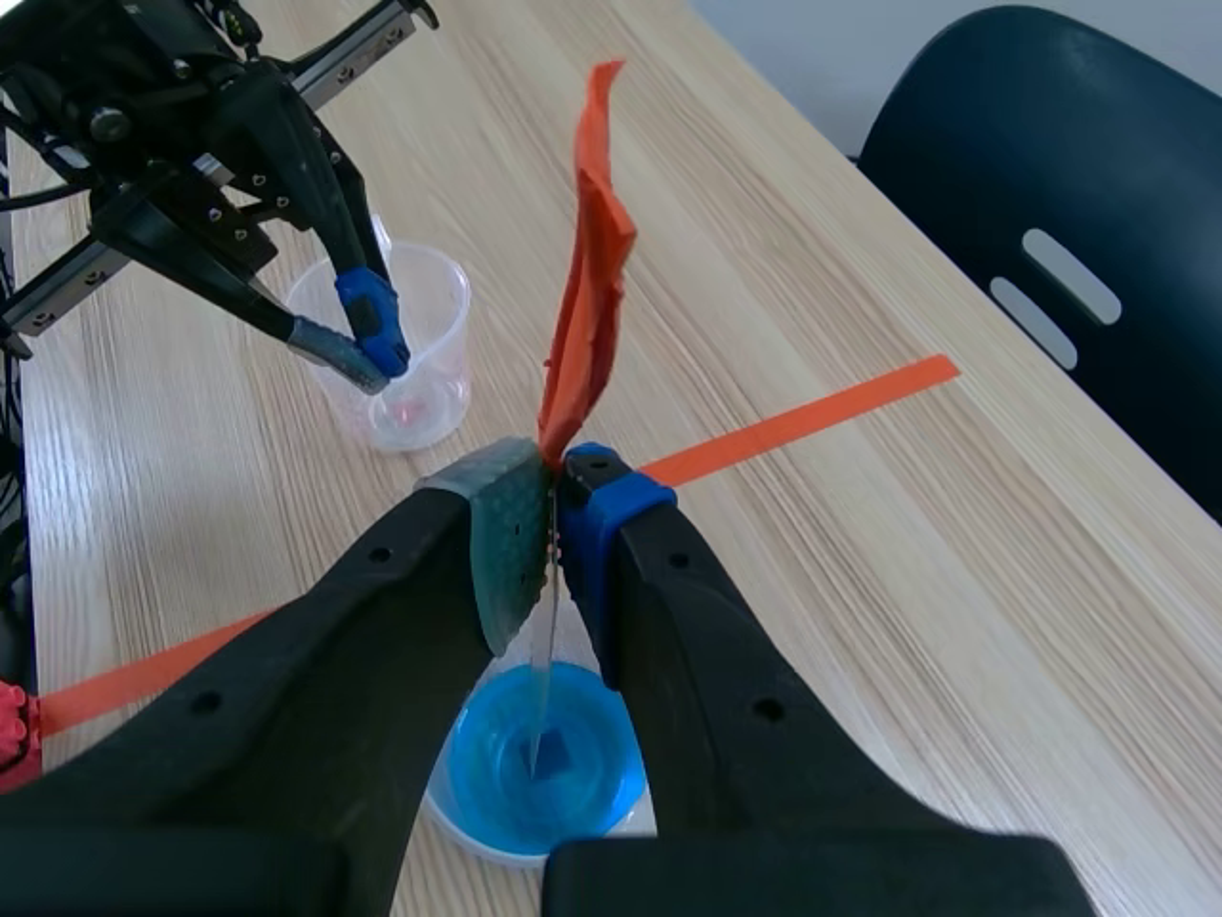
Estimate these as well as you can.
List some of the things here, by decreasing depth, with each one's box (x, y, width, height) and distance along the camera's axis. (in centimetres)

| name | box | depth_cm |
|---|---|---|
| black plastic chair | [859, 8, 363, 514] | 61.7 |
| orange tape strip | [40, 355, 919, 382] | 35.1 |
| red plastic part | [0, 682, 42, 111] | 33.5 |
| blue liquid | [433, 663, 212, 193] | 32.5 |

